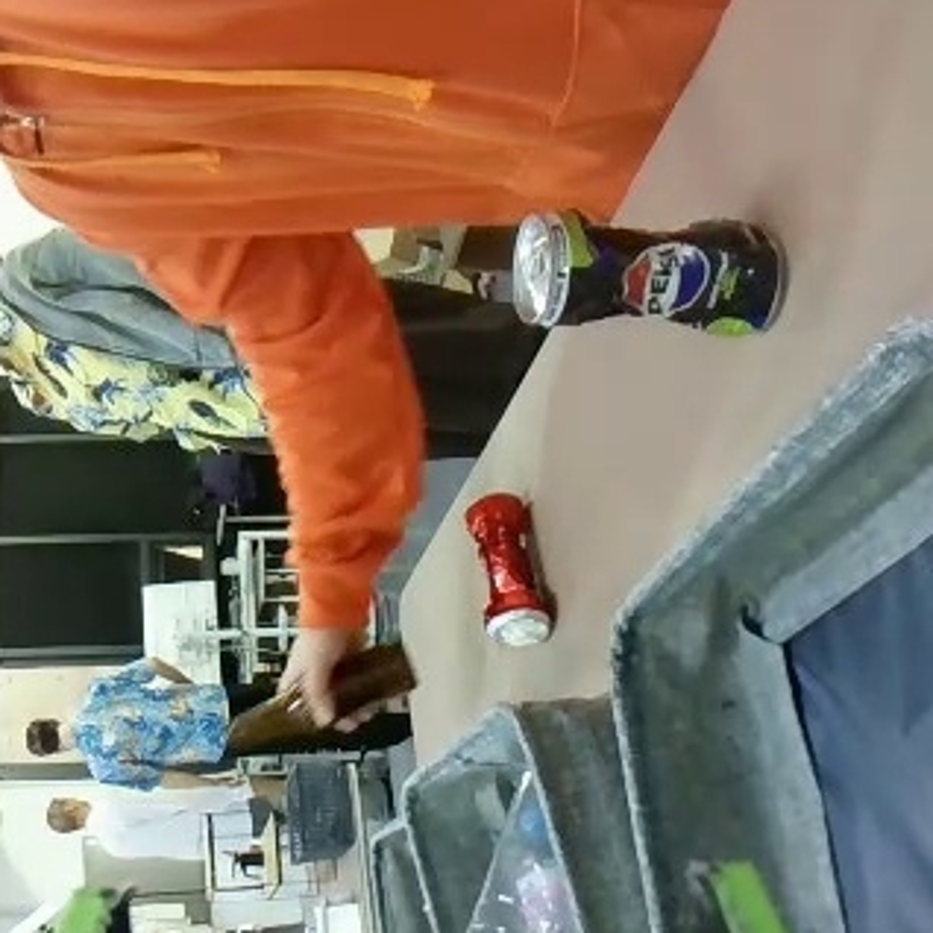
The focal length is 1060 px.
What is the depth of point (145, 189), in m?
0.575
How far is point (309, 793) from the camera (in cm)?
262.6
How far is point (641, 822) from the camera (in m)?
0.496
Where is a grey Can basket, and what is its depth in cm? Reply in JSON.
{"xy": [858, 453], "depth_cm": 37.3}
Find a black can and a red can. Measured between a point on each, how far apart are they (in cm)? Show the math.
Black can: pixel (708, 277), depth ≈ 49.3 cm
Red can: pixel (520, 617), depth ≈ 83.6 cm
Offset in the image plane ≈ 18.4 cm
Depth offset = 83.6 - 49.3 = 34.3 cm
Distance = sqrt(offset in the image plane^2 + depth offset^2) = sqrt(18.4^2 + 34.3^2) = 38.9 cm
